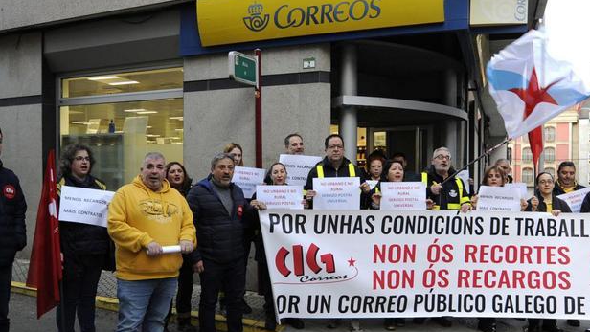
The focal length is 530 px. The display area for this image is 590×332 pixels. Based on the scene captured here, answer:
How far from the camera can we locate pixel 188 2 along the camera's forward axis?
27.3ft

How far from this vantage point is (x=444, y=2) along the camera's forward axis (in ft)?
22.6

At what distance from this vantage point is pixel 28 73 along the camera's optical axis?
9.99 m

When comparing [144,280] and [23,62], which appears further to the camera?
[23,62]

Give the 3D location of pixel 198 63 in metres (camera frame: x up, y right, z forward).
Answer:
(1.59, -1.50, 8.33)

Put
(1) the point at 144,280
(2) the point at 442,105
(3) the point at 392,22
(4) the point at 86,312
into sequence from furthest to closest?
(2) the point at 442,105 → (3) the point at 392,22 → (4) the point at 86,312 → (1) the point at 144,280

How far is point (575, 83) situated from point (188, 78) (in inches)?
219

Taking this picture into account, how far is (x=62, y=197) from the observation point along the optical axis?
464 cm

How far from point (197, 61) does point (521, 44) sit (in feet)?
16.0

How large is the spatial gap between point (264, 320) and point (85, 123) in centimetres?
604

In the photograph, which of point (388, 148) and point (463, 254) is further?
point (388, 148)

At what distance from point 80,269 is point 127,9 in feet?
17.1

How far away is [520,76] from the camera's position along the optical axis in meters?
5.29

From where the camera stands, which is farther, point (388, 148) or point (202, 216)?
point (388, 148)

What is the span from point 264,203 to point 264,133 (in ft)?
7.95

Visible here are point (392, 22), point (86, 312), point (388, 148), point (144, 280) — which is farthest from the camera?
point (388, 148)

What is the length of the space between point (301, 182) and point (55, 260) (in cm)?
291

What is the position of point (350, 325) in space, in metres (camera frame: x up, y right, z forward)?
(-1.72, 0.59, 5.61)

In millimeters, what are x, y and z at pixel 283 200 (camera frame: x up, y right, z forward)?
(-361, -112, 5483)

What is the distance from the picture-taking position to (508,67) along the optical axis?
5.37 meters

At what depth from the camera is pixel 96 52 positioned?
942 cm

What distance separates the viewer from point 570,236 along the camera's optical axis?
5277 mm

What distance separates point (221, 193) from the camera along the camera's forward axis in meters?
4.84
